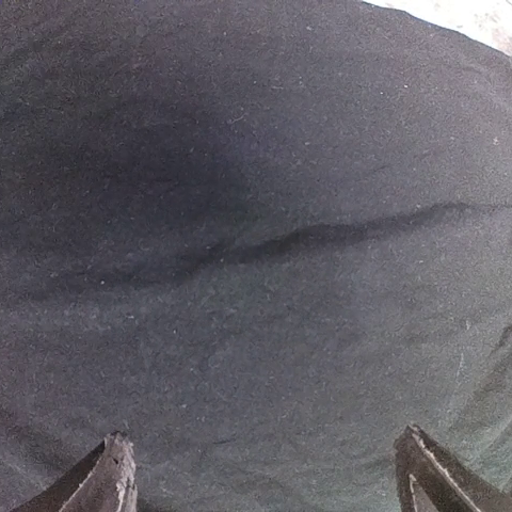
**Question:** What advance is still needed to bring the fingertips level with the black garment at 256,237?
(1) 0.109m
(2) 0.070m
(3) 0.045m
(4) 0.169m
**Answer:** 1

